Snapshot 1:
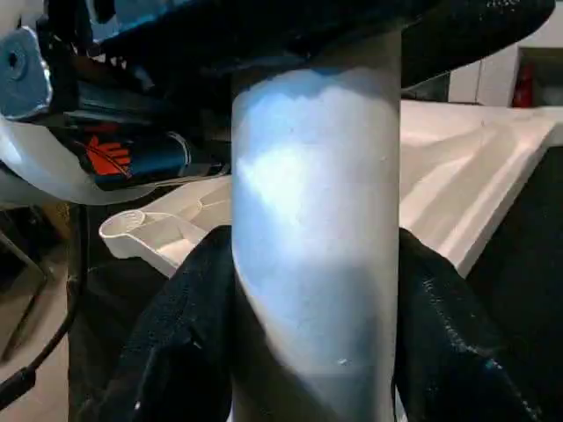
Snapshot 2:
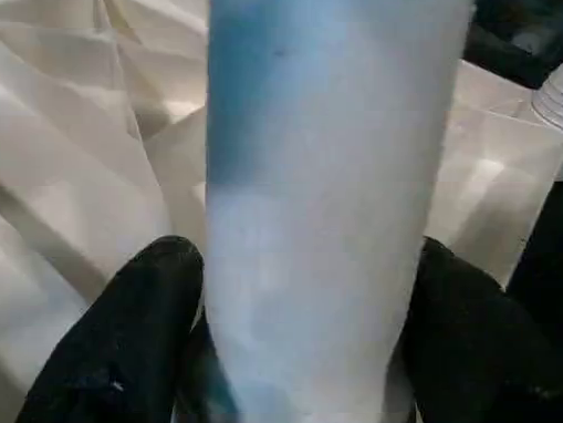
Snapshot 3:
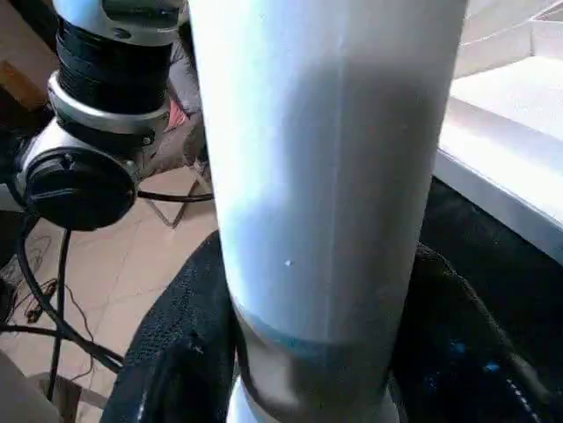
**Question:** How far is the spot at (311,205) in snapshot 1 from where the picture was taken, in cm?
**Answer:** 7.9 cm

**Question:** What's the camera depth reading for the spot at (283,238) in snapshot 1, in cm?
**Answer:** 8.1 cm

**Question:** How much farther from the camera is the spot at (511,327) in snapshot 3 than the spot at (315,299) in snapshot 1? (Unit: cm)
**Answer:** 10.1 cm

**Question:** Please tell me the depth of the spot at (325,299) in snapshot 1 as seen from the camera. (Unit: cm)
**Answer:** 7.9 cm

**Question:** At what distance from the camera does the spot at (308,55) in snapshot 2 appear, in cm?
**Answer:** 6.2 cm

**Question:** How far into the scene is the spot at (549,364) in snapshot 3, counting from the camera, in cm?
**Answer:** 16.4 cm

